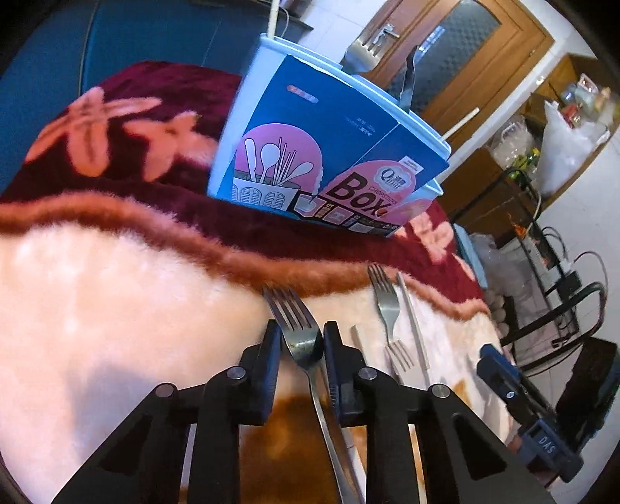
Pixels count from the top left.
1. Depth to point [286, 108], please. In cm, please. Reply in plain English.
Roughly 9.9 cm from the viewpoint.
2. So how far away from us is point [260, 328] in this picture in cm? Reply in plain English.
Looks like 12.2 cm.
3. Need the farther of point [481, 157] and point [313, 269] from the camera. Reply in plain English.
Farther: point [481, 157]
4. Straight-line distance, point [286, 108] to point [272, 217] in cm? Reply in plain English.
Roughly 8.1 cm in a straight line.
5. Point [311, 215] farther than point [142, 317] by in cm? Reply in plain English.
8.1 cm, approximately.
6. How far is point [260, 328] to point [313, 269] in cm? Reply in plain English.
The distance is about 5.6 cm.
7. How far is point [272, 217] from where the picture was taken in cm? Reply in plain English.
That's 16.6 cm.
